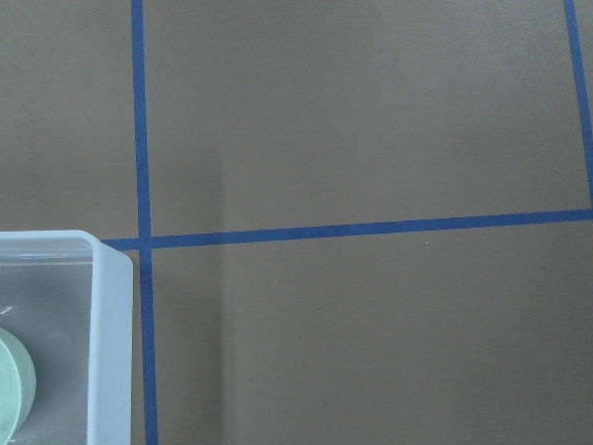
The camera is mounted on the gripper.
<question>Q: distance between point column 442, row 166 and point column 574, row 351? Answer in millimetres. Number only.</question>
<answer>197</answer>
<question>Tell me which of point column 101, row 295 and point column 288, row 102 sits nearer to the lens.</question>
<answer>point column 101, row 295</answer>
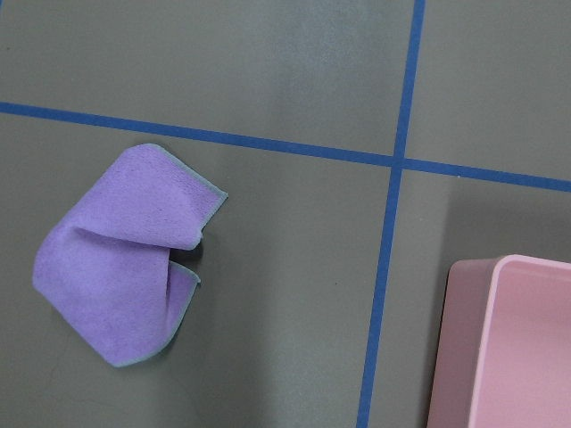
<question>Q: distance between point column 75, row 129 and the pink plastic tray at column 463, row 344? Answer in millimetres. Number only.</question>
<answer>383</answer>
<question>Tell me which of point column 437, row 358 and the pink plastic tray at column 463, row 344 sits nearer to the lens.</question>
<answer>pink plastic tray at column 463, row 344</answer>
